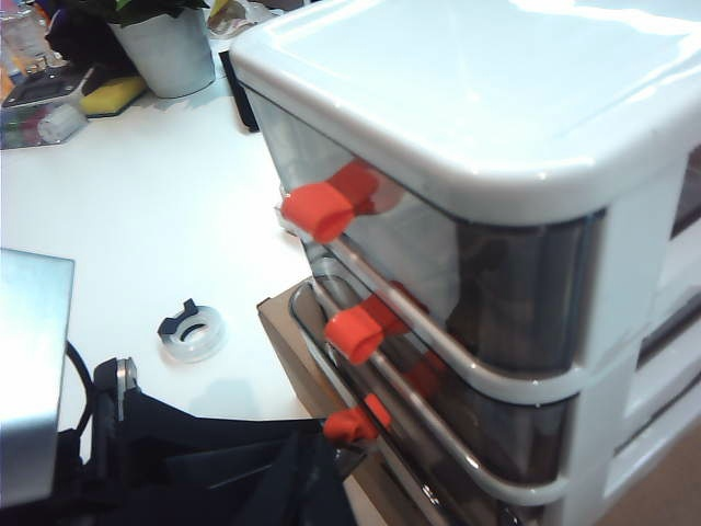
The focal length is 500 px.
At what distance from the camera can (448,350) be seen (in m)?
0.119

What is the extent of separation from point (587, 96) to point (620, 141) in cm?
1.5

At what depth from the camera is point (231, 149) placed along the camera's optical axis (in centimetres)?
66.7

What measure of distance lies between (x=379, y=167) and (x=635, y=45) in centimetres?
5.4

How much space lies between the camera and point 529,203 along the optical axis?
76 mm

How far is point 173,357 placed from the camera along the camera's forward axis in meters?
0.401

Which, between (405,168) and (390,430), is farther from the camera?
(390,430)

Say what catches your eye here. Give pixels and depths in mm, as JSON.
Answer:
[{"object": "white table", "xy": [144, 208], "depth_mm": 595}, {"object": "small three-tier cabinet", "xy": [527, 144], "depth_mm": 79}]

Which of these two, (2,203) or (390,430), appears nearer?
(390,430)

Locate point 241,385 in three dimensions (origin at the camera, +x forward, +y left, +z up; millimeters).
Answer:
(367, 85, -91)

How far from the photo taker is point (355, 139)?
0.106 m

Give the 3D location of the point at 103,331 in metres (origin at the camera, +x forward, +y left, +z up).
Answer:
(0.443, 0.224, -0.062)

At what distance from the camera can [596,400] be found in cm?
11.8

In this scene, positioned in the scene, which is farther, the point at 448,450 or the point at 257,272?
the point at 257,272

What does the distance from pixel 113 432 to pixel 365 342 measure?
0.098 metres

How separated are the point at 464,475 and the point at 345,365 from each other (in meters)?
0.066

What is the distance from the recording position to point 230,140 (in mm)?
689

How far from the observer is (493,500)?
15.4 cm
